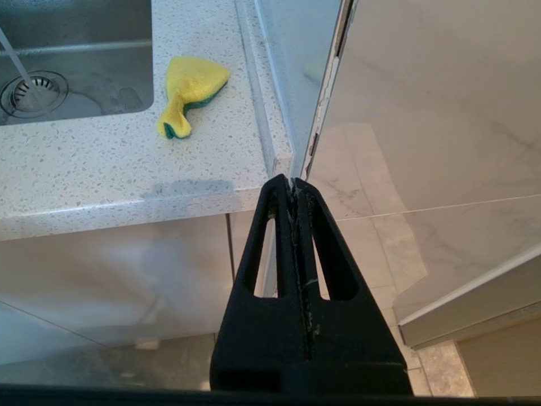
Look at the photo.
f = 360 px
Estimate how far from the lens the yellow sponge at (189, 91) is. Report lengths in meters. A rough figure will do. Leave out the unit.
0.33

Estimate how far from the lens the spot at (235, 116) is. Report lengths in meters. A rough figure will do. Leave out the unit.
0.34

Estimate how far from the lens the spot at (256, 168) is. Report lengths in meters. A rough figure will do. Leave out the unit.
0.32

